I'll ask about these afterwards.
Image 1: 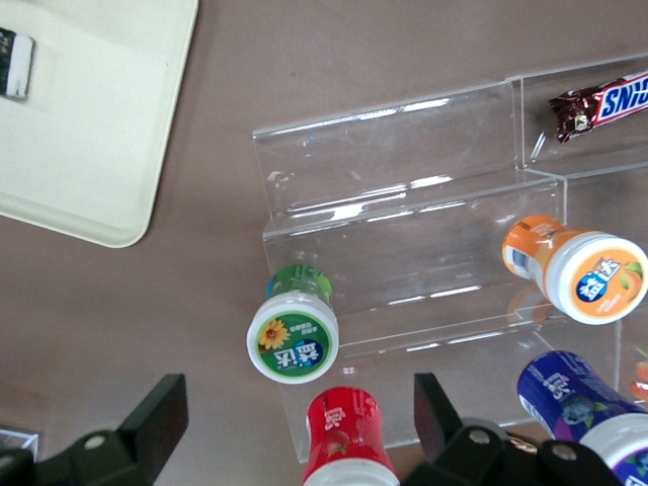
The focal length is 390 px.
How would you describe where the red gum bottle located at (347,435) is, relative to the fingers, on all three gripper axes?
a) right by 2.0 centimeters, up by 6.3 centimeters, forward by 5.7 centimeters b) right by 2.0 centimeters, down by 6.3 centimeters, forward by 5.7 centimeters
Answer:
b
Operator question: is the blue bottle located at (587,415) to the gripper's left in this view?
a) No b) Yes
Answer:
a
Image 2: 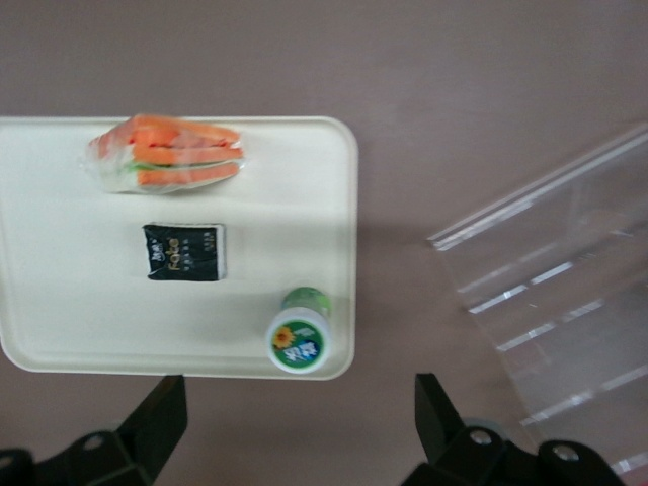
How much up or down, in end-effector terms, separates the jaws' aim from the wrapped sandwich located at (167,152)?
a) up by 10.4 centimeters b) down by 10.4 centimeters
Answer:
a
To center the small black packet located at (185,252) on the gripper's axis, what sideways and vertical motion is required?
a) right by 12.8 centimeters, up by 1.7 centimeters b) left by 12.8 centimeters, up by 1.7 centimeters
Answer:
b
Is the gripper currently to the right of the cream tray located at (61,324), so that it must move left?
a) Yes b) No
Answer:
a
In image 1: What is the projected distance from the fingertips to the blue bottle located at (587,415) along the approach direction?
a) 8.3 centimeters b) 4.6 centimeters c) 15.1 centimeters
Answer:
b
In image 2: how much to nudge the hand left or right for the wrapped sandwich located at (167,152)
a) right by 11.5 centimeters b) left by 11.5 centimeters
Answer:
b
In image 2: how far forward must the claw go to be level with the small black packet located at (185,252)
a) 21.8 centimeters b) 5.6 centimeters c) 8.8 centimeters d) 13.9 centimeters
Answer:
a
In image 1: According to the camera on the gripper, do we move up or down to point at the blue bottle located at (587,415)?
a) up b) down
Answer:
b
